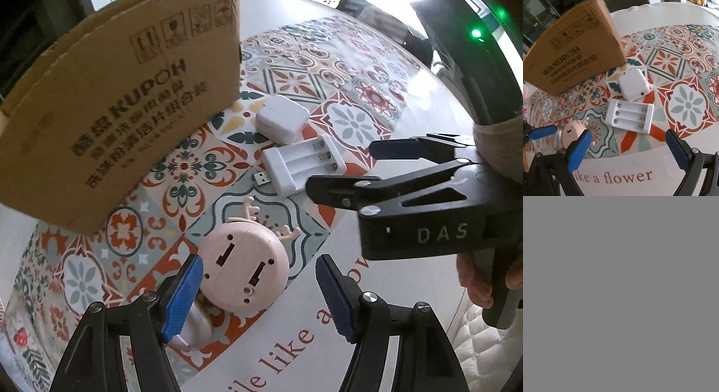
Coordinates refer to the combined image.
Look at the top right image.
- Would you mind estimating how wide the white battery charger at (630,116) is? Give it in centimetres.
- roughly 5 cm
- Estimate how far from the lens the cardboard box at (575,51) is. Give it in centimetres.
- roughly 13 cm
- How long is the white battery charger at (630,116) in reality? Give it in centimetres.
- roughly 7 cm
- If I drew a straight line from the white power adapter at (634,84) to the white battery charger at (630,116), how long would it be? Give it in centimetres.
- roughly 5 cm
